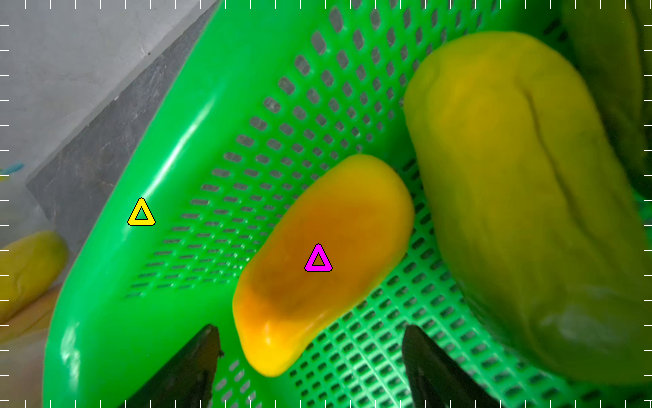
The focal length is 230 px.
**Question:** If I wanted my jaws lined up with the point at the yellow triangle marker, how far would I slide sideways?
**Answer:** 6.0 cm to the left.

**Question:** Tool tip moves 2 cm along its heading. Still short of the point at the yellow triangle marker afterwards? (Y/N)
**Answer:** N.

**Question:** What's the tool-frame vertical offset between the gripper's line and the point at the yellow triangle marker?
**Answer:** 5.0 cm up.

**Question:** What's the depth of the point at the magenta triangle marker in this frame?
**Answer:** Approximately 9.2 cm.

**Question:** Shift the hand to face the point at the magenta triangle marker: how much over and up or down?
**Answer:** 0.1 cm to the right, 2.9 cm up.

